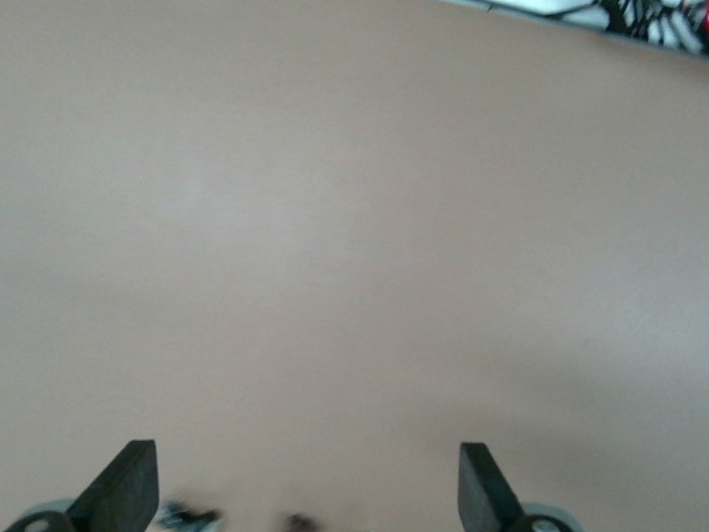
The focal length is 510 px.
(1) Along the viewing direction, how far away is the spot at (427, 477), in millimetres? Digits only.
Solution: 539
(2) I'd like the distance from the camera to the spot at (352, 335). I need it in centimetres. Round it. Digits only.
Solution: 55
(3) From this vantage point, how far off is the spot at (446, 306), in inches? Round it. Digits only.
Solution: 21
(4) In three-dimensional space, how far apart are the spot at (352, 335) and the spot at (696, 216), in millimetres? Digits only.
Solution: 372
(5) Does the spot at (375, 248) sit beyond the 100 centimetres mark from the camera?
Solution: no
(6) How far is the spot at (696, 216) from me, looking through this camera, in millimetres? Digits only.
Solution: 528
